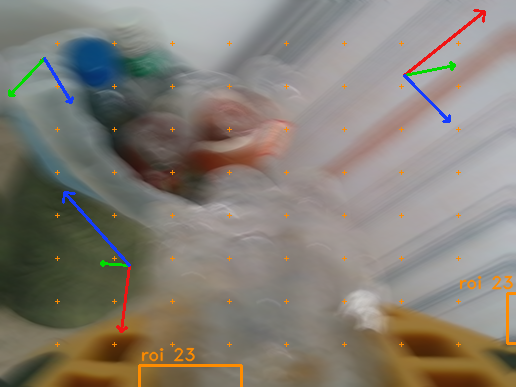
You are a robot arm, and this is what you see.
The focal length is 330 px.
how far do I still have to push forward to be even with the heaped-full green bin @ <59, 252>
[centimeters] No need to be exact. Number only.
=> 16
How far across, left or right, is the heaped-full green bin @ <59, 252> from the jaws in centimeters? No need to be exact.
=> left by 18
